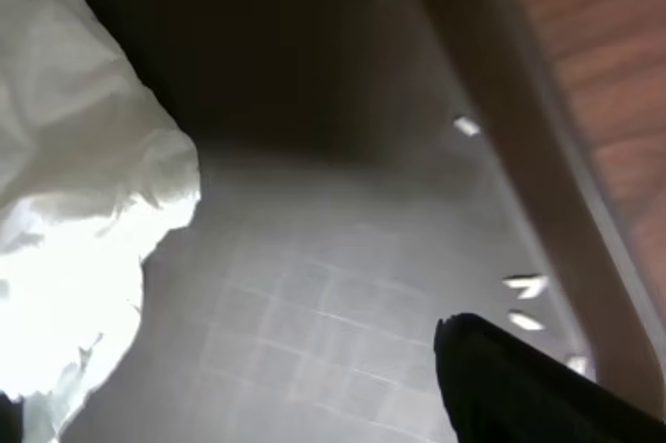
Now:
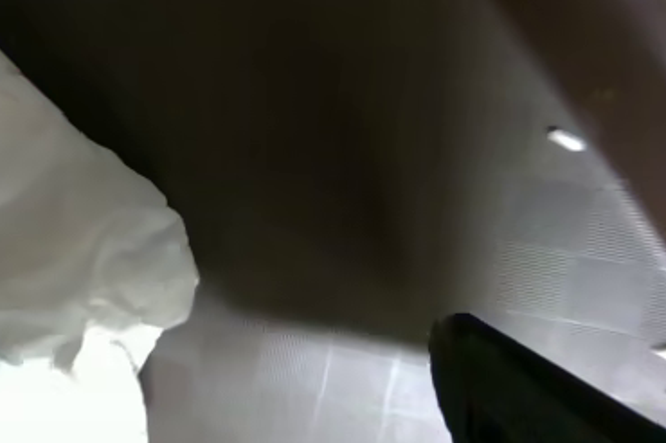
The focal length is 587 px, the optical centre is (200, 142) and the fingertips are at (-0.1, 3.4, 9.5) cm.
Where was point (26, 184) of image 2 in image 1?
[94, 98]
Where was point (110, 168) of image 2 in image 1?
[151, 102]
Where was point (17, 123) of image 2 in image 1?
[95, 55]
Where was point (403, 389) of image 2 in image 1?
[333, 298]
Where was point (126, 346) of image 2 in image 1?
[142, 237]
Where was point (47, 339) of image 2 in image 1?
[93, 217]
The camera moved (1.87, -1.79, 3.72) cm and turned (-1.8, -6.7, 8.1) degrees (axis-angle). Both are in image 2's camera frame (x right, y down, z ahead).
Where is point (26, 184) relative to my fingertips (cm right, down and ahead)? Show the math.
In image 1: (94, 98)
Lens distortion: small
Without the rotation = (94, 98) rotated by (1.8, 6.7, -8.1) degrees = (157, 91)
Disparity in x = 157 - 26 = 131 px
Pixels from centre = 157 - 200 = -43 px
Depth = (focal length × move right - pixels from centre × move ahead) / disparity = (587 × 1.87 - (-43) × 3.72) / 131 = (1097.69 - (-159.96)) / 131 = 1257.65 / 131 = 9.6 cm
Right of the camera = (x - centre x) × depth / focal length = (26 - 200) × 9.6 / 587 = -2.8 cm
Down from the camera = (y - centre y) × depth / focal length = (184 - 142) × 9.6 / 587 = 0.7 cm
Offset = (right, down, depth) - fingertips = (-2.8, 0.7, 9.6) - (-0.1, 3.4, 9.5) = (-2.7, -2.7, 0.1) cm
If I closed now, would that point be between the fingertips? no
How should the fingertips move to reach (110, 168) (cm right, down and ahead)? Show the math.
In image 1: (151, 102)
Lens distortion: small
Without the rotation = (151, 102) rotated by (1.8, 6.7, -8.1) degrees = (213, 86)
Disparity in x = 213 - 110 = 103 px
Pixels from centre = 213 - 200 = 13 px
Depth = (focal length × move right - pixels from centre × move ahead) / disparity = (587 × 1.87 - 13 × 3.72) / 103 = (1097.69 - 48.36) / 103 = 1049.33 / 103 = 10.2 cm
Right of the camera = (x - centre x) × depth / focal length = (110 - 200) × 10.2 / 587 = -1.6 cm
Down from the camera = (y - centre y) × depth / focal length = (168 - 142) × 10.2 / 587 = 0.5 cm
Offset = (right, down, depth) - fingertips = (-1.6, 0.5, 10.2) - (-0.1, 3.4, 9.5) = (-1.5, -2.9, 0.7) cm
If I closed now, would that point be between the fingertips? no
